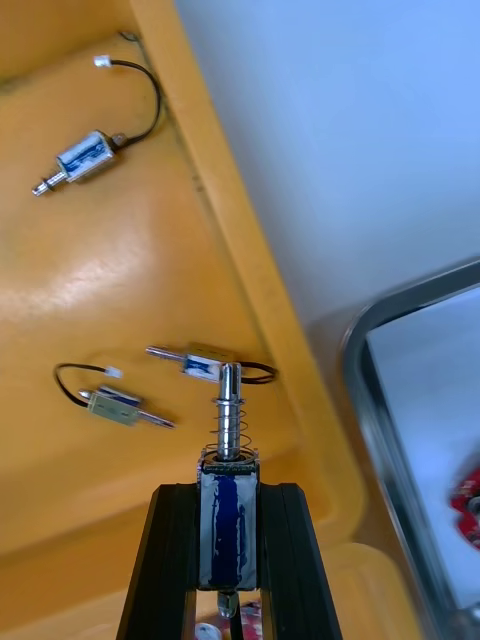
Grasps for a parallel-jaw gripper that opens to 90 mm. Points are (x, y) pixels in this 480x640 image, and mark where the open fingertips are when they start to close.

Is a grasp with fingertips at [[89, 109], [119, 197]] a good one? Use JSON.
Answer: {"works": true}

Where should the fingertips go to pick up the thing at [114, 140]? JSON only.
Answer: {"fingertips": [[83, 124], [120, 183]]}

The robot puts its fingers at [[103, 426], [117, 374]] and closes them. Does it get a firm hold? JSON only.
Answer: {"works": true}

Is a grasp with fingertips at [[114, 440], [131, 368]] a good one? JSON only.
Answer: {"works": true}

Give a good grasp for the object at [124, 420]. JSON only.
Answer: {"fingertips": [[111, 428], [126, 378]]}

